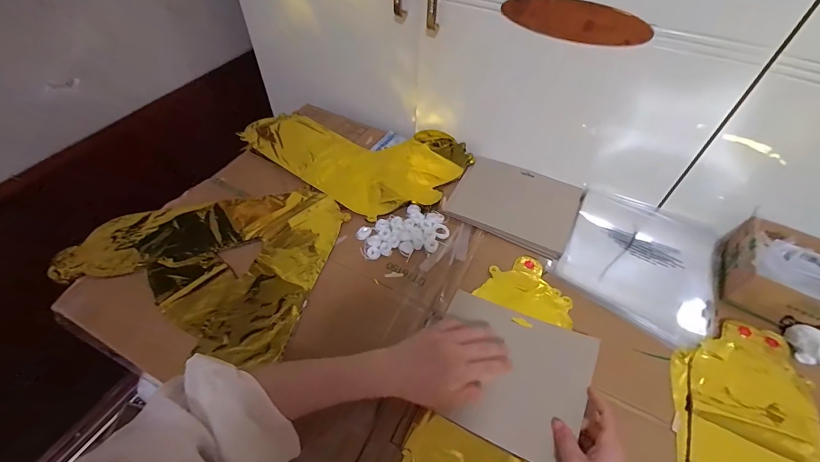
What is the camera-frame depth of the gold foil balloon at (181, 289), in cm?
57.8
